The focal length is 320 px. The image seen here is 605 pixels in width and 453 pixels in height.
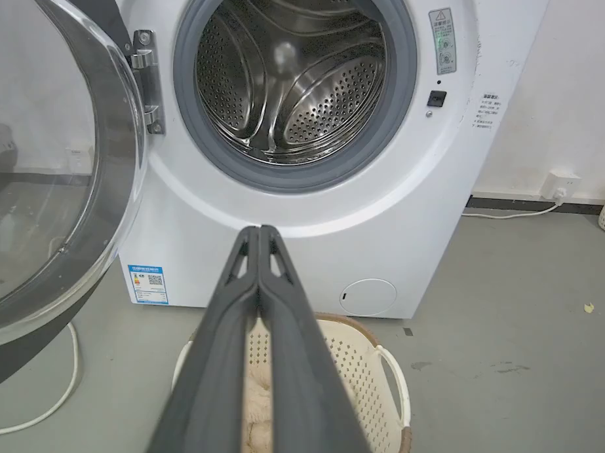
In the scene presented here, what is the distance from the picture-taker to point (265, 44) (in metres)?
0.730

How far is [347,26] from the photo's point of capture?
72.1cm

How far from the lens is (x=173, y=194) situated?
510 mm

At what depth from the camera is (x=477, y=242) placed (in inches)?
41.33

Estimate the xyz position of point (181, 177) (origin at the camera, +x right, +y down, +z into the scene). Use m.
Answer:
(-0.201, -0.082, 0.514)

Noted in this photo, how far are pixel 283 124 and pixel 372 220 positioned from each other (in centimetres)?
42.6

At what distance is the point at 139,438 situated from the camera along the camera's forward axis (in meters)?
0.484

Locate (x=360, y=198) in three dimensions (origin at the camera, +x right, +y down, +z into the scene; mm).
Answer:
(97, -48, 556)

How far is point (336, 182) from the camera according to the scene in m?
0.541

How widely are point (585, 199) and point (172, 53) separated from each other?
4.759 ft

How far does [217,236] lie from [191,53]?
0.975 ft

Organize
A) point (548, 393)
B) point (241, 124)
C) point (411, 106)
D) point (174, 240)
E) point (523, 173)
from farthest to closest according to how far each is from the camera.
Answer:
point (523, 173)
point (241, 124)
point (548, 393)
point (174, 240)
point (411, 106)

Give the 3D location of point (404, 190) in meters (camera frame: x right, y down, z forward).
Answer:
(0.164, -0.058, 0.540)

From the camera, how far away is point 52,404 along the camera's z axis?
1.635 feet

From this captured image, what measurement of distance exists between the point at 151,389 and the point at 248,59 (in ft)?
2.412

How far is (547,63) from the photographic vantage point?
948 millimetres

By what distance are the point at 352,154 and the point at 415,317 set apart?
0.450 metres

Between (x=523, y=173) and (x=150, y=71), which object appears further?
(x=523, y=173)

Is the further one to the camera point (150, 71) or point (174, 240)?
point (174, 240)

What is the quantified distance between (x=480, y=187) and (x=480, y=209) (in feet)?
0.282

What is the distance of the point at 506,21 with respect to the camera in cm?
40.3

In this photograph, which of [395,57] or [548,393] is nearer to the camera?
[395,57]

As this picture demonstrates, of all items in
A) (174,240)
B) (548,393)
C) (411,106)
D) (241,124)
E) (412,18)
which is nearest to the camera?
(412,18)
